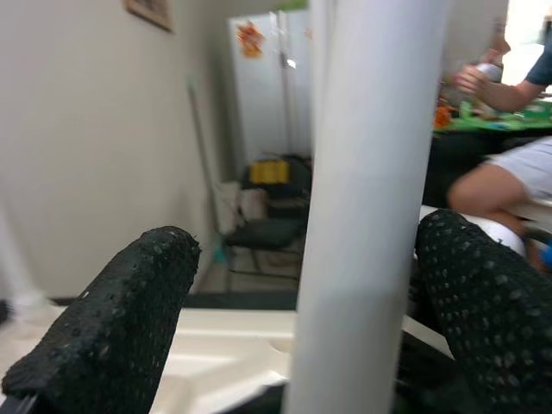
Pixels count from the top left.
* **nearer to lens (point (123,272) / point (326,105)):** point (123,272)
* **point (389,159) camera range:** 3in
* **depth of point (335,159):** 3in
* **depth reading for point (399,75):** 3in
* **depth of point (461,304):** 3in
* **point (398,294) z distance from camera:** 3in
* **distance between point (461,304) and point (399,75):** 2in
